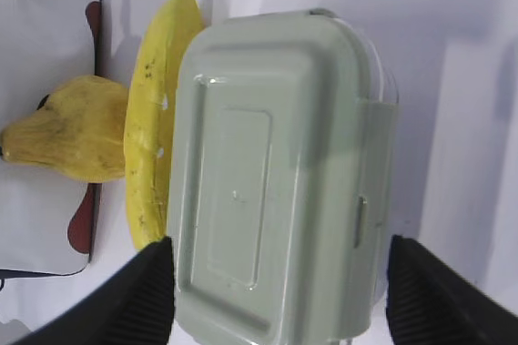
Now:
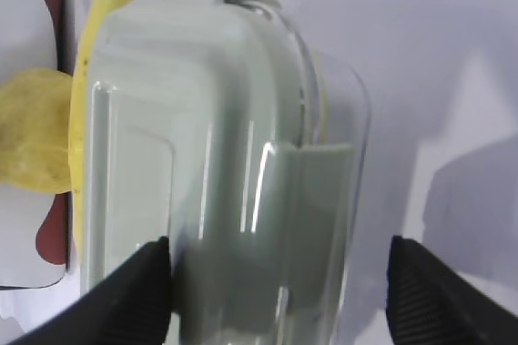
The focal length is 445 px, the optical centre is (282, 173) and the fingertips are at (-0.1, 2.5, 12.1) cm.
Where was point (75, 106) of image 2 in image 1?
[133, 103]
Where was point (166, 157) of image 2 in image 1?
[263, 123]
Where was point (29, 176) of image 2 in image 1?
[81, 164]
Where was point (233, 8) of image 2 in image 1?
[320, 17]
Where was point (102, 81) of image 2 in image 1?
[204, 74]
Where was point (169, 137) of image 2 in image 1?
[267, 109]
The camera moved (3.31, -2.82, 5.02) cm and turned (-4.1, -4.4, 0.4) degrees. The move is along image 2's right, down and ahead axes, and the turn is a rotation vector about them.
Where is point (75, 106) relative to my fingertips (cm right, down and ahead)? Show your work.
In image 1: (133, 103)
Lens distortion: small
With the camera's turn undone = (133, 103) rotated by (4.1, 4.4, -0.4) degrees = (168, 73)
Disparity in x = 168 - 75 = 93 px
Pixels from centre = 168 - 282 = -114 px
Depth = (focal length · move right - pixels from centre · move ahead) / disparity = (445 · 3.31 - (-114) · 5.02) / 93 = (1472.95 - (-572.28)) / 93 = 2045.23 / 93 = 22.0 cm
Right of the camera = (x - centre x) · depth / focal length = (75 - 282) · 22.0 / 445 = -10.2 cm
Down from the camera = (y - centre y) · depth / focal length = (106 - 173) · 22.0 / 445 = -3.3 cm
From the fingertips = (right, down, depth) - fingertips = (-10.2, -3.3, 22.0) - (-0.1, 2.5, 12.1) = (-10.1, -5.8, 9.9) cm
If I closed now, would that point be between the fingertips? no
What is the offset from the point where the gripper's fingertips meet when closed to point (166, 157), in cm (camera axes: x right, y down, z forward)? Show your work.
In image 1: (263, 123)
Lens distortion: small
With the camera's turn undone = (263, 123) rotated by (4.1, 4.4, -0.4) degrees = (297, 90)
Disparity in x = 297 - 166 = 131 px
Pixels from centre = 297 - 282 = 15 px
Depth = (focal length · move right - pixels from centre · move ahead) / disparity = (445 · 3.31 - 15 · 5.02) / 131 = (1472.95 - 75.3) / 131 = 1397.65 / 131 = 10.7 cm
Right of the camera = (x - centre x) · depth / focal length = (166 - 282) · 10.7 / 445 = -2.8 cm
Down from the camera = (y - centre y) · depth / focal length = (157 - 173) · 10.7 / 445 = -0.4 cm
From the fingertips = (right, down, depth) - fingertips = (-2.8, -0.4, 10.7) - (-0.1, 2.5, 12.1) = (-2.7, -2.9, -1.4) cm
If I closed now, would that point be between the fingertips? no
